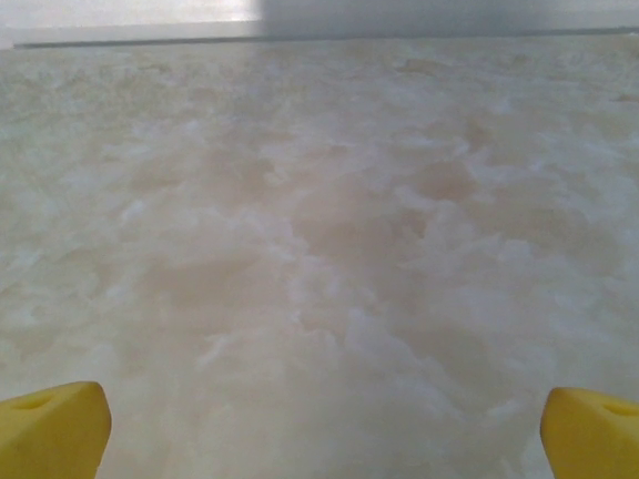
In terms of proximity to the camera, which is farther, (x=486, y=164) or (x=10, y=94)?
(x=10, y=94)

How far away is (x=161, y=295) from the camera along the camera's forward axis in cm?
20.5

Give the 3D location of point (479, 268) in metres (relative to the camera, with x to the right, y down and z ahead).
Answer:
(0.078, 0.014, 0.212)

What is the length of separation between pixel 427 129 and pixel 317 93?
0.089m

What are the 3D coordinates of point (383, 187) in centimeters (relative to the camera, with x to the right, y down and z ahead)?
(3.7, -3.0, 25.5)

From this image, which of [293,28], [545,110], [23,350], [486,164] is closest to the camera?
[23,350]

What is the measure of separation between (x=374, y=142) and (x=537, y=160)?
102mm

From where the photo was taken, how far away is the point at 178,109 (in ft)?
1.047

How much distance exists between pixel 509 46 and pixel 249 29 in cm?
23.7

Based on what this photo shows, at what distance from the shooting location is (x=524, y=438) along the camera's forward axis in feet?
0.517

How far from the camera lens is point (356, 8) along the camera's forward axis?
1.323 feet

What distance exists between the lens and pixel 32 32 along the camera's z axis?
1.330 feet

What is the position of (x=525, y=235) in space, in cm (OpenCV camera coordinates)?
(10.8, -0.2, 22.7)

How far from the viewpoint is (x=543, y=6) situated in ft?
1.338

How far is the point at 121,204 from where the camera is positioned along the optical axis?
24.9 centimetres

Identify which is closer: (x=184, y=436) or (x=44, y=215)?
(x=184, y=436)

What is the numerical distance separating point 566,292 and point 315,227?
12.6 centimetres

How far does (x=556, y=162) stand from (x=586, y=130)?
0.159ft

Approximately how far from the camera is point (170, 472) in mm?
152

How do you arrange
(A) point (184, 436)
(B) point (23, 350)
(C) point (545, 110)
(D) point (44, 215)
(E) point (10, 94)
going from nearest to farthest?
(A) point (184, 436) < (B) point (23, 350) < (D) point (44, 215) < (C) point (545, 110) < (E) point (10, 94)

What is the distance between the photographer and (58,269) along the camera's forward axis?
216 millimetres

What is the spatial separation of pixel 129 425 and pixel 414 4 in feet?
1.332
